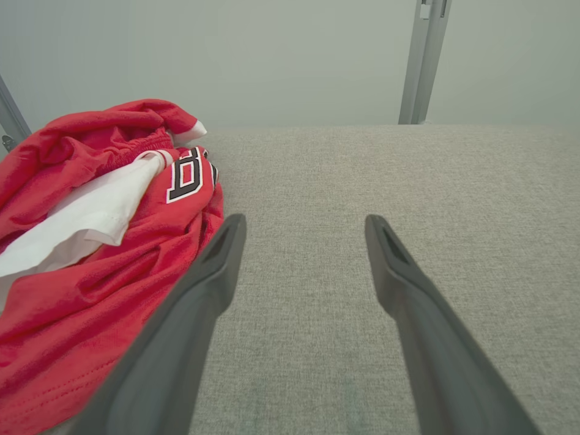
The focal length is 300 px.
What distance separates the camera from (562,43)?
58.4cm

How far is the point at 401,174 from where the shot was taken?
0.298m

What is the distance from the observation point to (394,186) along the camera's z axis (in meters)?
0.279

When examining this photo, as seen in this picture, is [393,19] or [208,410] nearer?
[208,410]

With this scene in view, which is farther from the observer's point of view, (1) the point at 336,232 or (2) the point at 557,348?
(1) the point at 336,232

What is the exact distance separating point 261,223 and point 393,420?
161 mm

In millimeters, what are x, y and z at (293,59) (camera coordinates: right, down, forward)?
(8, -347, 638)

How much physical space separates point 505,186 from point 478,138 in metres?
0.120

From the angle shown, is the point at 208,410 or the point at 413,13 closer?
the point at 208,410

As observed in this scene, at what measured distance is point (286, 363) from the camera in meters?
0.170

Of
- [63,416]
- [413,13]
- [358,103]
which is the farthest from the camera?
[358,103]

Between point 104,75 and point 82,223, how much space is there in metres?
0.692

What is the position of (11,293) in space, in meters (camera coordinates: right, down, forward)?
(-0.160, 0.044, 0.169)

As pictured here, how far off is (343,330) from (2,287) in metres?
0.201

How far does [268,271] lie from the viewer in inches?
8.49

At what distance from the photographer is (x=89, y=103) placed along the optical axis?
727mm

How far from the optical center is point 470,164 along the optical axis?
1.003 feet

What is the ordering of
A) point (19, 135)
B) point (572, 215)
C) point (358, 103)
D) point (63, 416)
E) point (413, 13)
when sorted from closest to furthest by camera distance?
point (63, 416) → point (572, 215) → point (413, 13) → point (358, 103) → point (19, 135)

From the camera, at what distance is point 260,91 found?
0.686 meters

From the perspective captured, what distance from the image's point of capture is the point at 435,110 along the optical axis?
0.709 m

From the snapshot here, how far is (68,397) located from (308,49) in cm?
67.2

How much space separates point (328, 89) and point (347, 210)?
50.8cm

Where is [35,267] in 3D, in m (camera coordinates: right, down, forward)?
(-0.146, 0.028, 0.169)
